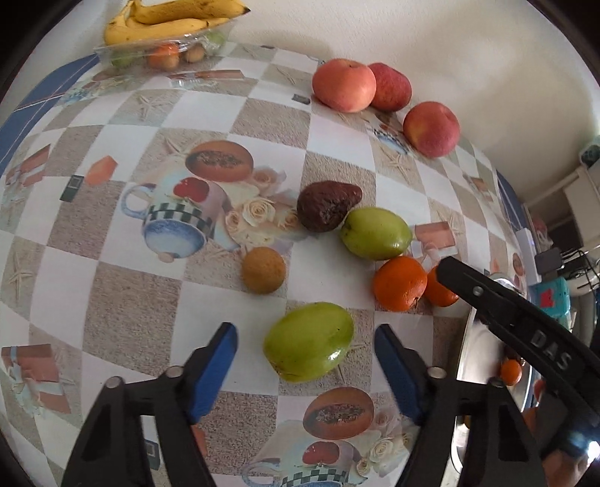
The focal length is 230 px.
[INFO] the small brown nut at (x=263, y=266) width, estimated: 25 mm
[INFO] the green fruit at (x=311, y=339) depth estimate: 106 mm
[INFO] the small brown nut at (x=263, y=266) z-depth: 125 mm
